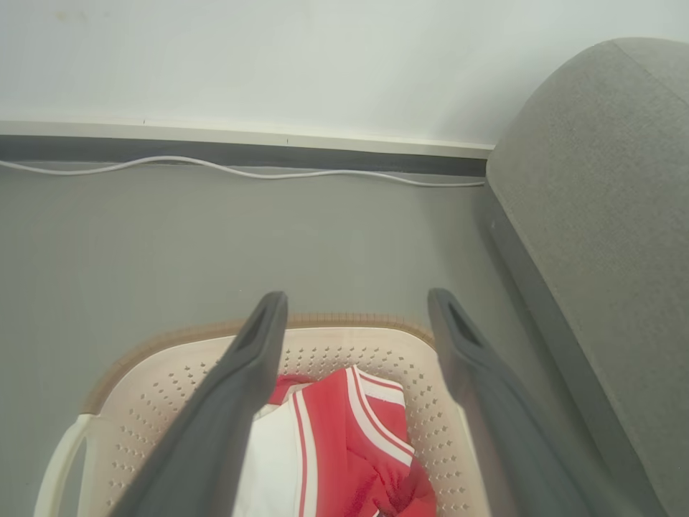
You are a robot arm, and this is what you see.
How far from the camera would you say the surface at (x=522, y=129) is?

About 18.9 in.

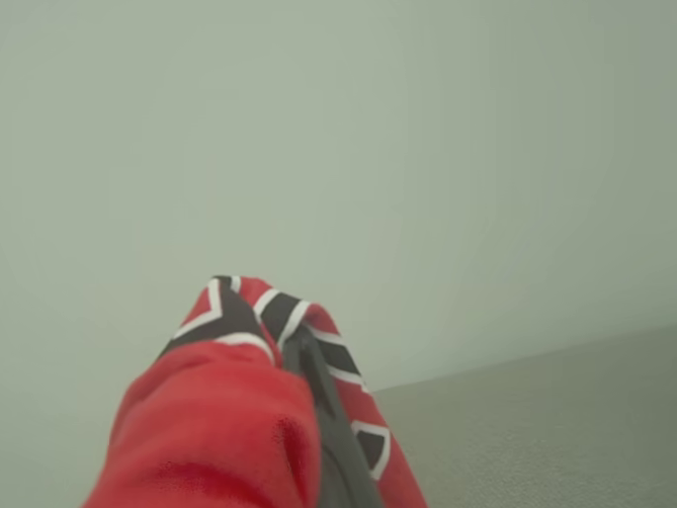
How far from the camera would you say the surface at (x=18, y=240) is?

About 24.7 in.

